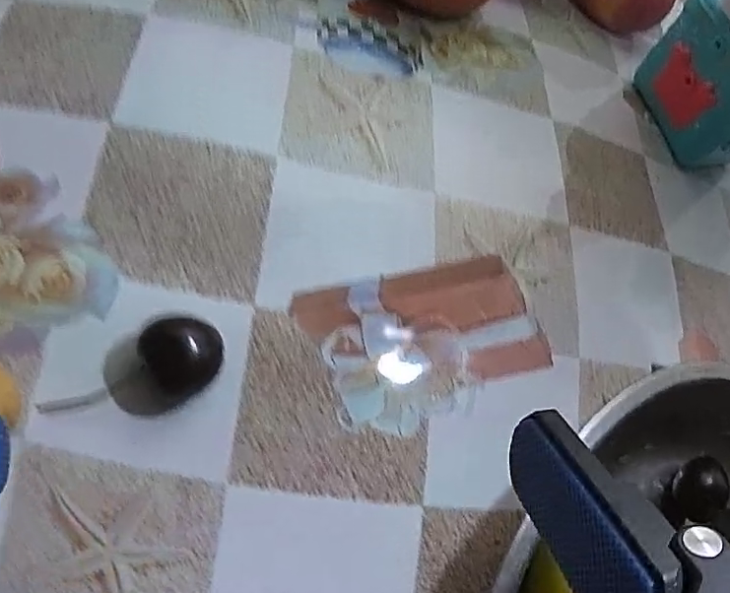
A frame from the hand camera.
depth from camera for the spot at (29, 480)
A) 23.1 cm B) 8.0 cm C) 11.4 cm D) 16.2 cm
D)

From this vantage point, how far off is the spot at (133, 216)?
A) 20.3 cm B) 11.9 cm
A)

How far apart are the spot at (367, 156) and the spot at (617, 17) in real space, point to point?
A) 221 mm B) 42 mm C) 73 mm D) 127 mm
A)

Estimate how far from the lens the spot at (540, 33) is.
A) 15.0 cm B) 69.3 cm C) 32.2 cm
C)

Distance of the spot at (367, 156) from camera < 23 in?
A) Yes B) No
A)

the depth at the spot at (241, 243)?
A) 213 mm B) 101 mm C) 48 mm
A)

